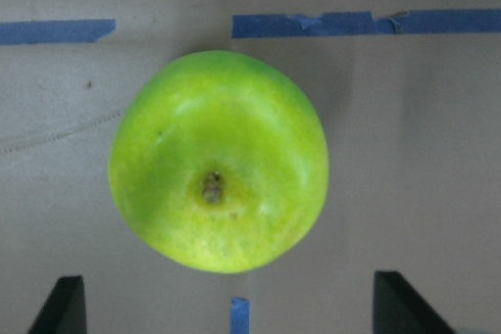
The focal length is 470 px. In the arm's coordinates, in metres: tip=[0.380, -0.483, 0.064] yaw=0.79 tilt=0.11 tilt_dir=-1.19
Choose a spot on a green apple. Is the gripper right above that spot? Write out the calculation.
Green apple: at (219, 167)
Going straight down, the gripper lands at: (225, 268)
Offset right in the picture ≈ -0.001 m
Offset up in the picture ≈ 0.038 m
Picture right, in the arm's axes = (cos(yaw), sin(yaw)) = (cos(0.79), sin(0.79)) = (0.704, 0.710)
Picture up, in the arm's axes = (-sin(yaw), cos(yaw)) = (-0.710, 0.704)
Move = offset right × picture right + offset up × picture up = -0.001 × (0.704, 0.710) + 0.038 × (-0.710, 0.704) = (-0.028, 0.026) m
New position = tip + move = (0.380, -0.483) + (-0.028, 0.026) = (0.352, -0.457) m
Length of the move = √((-0.028)² + 0.026²) = 0.038 m
Lined up (within 0.02 m)? 0.038 ≥ 0.02, so no
